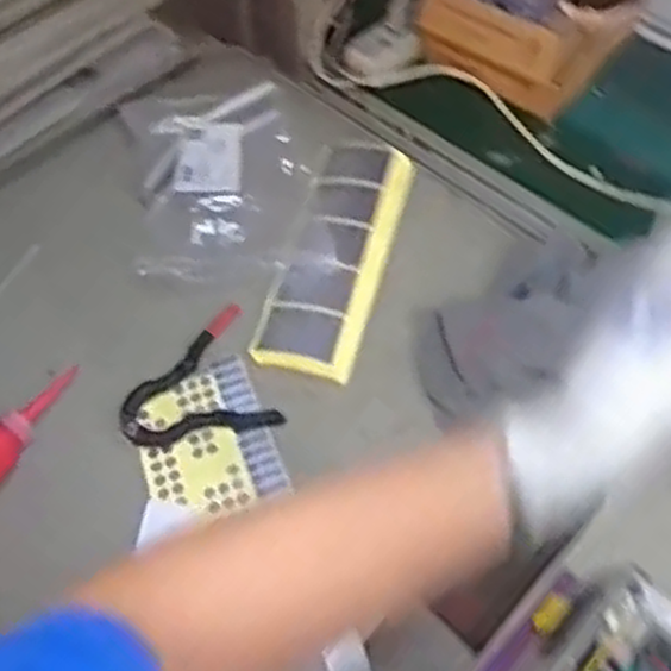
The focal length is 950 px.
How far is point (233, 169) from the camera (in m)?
0.959
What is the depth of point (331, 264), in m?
0.914
